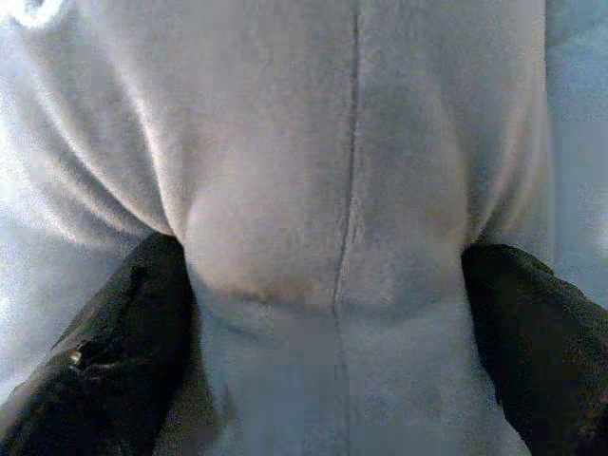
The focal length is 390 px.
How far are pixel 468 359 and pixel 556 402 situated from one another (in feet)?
0.061

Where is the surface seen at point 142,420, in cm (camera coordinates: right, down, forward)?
(-2.7, 3.3, 6.3)

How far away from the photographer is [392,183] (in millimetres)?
65

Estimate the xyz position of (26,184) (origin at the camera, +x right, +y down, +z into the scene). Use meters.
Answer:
(-0.060, -0.008, 0.083)

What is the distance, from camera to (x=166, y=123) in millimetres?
67

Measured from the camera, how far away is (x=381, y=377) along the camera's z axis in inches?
2.98

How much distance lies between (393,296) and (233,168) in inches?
1.50

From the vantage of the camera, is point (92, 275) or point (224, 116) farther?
point (92, 275)

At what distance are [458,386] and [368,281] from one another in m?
0.033

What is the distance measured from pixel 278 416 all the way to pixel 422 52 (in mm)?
70

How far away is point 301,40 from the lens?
5.8 cm

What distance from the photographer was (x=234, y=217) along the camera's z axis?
6.8cm

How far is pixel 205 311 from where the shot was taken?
0.077 m

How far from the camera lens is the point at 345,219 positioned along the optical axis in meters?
0.065

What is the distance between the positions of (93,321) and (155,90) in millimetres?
40

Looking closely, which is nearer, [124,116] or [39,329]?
[124,116]

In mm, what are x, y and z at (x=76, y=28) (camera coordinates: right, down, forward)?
(-39, -33, 65)

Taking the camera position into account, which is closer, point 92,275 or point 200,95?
point 200,95

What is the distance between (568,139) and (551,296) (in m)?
0.049

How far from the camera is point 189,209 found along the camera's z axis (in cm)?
7.3

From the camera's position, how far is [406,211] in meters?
0.068
